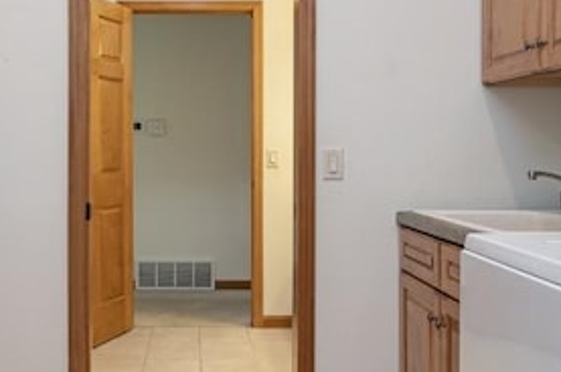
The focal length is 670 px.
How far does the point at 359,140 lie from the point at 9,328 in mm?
1451

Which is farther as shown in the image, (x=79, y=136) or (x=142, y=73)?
(x=142, y=73)

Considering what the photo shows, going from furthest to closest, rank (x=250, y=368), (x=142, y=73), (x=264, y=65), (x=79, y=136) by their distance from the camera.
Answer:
(x=142, y=73)
(x=264, y=65)
(x=250, y=368)
(x=79, y=136)

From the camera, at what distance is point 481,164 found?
257cm

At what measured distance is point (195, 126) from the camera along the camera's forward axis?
538cm

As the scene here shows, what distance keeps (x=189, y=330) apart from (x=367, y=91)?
224 centimetres

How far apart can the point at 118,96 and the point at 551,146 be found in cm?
238

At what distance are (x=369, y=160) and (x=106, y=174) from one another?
187 cm

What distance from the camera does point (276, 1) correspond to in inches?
159

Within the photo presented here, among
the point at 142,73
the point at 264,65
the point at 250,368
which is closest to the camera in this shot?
the point at 250,368

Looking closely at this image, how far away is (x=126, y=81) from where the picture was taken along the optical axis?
395 cm

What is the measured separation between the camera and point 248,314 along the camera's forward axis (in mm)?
4592

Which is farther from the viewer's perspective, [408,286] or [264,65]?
[264,65]

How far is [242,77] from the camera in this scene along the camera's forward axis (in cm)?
542

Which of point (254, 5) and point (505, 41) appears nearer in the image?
point (505, 41)

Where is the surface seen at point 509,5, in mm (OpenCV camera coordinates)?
(753, -612, 2334)

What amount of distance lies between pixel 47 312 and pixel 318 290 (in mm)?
994

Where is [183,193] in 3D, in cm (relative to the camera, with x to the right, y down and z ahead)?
(-80, 5, 536)

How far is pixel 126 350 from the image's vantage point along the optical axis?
366cm

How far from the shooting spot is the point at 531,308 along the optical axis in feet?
4.18

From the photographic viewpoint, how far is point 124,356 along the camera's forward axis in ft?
11.6

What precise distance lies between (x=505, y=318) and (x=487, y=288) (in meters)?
0.10

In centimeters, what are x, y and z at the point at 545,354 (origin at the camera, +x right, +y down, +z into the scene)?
(45, 29, 123)
